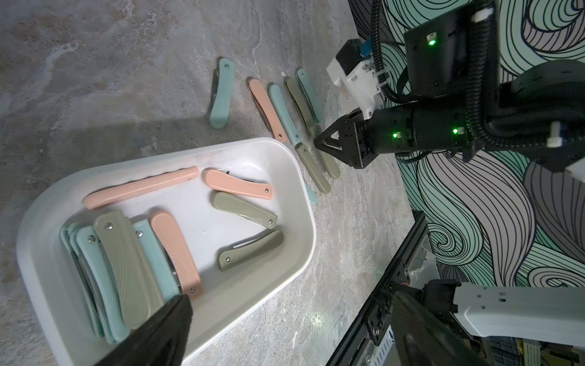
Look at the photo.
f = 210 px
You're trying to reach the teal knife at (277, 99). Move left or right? left
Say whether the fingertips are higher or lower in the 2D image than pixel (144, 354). higher
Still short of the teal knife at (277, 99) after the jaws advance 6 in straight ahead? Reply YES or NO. YES
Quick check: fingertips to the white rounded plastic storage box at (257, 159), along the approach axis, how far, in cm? 22.1 cm
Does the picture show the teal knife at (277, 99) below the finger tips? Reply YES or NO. NO
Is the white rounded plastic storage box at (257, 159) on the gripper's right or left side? left
